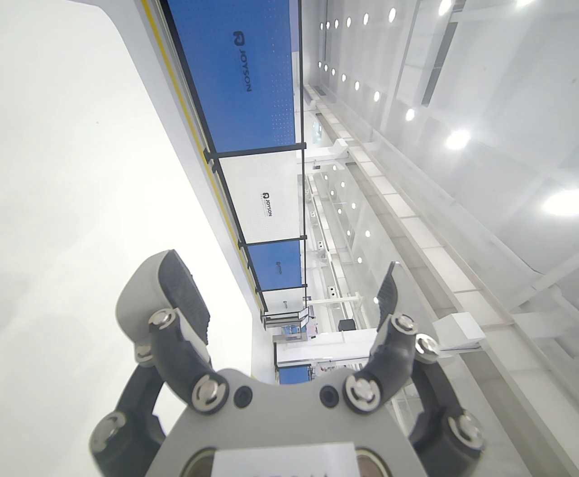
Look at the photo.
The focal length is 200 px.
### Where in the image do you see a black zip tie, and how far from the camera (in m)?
no black zip tie in this image

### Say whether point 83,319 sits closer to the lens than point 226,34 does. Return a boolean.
true

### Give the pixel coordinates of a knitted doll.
knitted doll not found

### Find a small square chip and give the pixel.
small square chip not visible

